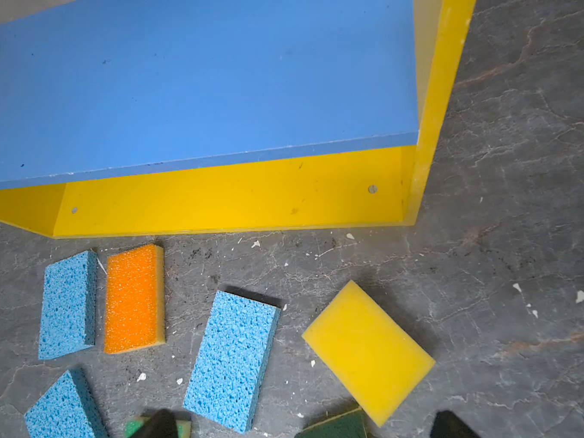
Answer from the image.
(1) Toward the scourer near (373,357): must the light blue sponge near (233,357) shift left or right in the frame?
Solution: right
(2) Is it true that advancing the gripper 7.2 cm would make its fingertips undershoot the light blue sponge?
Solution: yes
